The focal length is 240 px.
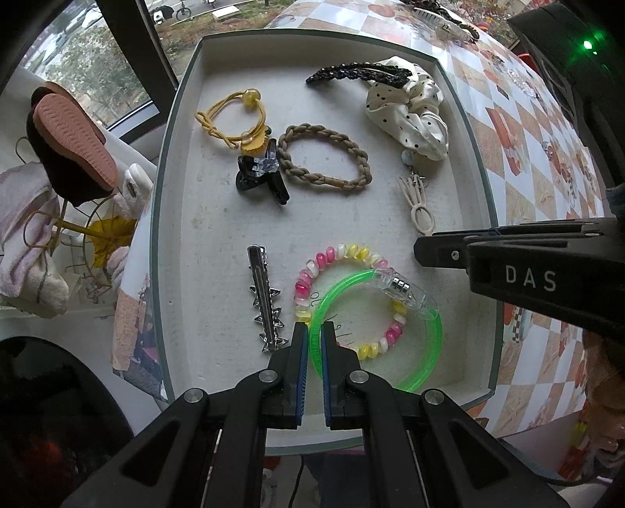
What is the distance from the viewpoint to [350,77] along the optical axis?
127 millimetres

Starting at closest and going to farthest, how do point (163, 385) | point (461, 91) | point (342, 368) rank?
point (342, 368) → point (163, 385) → point (461, 91)

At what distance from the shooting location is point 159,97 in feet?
1.484

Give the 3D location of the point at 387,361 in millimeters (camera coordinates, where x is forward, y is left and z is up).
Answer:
(146, -48, -63)

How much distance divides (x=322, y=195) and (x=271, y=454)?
0.158m

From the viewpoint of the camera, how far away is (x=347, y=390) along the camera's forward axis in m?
0.076

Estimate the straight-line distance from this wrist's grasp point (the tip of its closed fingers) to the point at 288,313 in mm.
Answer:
19

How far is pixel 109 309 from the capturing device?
1.860 ft

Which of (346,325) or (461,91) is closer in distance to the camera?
(346,325)

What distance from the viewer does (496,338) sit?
0.130 m

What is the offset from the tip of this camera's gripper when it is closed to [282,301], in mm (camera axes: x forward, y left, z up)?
(9, 19, 14)

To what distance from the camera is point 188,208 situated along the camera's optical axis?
136mm

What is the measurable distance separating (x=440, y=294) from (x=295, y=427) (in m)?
0.134

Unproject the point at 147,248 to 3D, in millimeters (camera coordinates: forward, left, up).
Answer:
(138, 117, 13)

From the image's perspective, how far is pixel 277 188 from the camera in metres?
0.131

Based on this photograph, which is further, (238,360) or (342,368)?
(238,360)

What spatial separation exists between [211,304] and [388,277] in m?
0.104

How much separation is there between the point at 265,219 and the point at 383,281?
3.05 inches

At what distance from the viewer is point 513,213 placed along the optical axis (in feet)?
0.583

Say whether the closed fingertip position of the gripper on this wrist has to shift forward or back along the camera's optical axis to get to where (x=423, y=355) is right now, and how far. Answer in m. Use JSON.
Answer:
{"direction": "forward", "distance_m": 0.019}

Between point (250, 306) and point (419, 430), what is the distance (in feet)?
0.359

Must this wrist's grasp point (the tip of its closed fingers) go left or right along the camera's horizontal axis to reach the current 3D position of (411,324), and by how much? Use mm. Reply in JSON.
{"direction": "right", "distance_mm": 65}

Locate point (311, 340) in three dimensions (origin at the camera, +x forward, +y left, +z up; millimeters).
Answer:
(127, 2, -40)

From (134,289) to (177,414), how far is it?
121mm

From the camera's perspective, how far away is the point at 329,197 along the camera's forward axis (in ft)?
0.481

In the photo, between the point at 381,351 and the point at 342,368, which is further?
the point at 381,351

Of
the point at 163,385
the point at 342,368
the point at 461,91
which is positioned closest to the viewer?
the point at 342,368
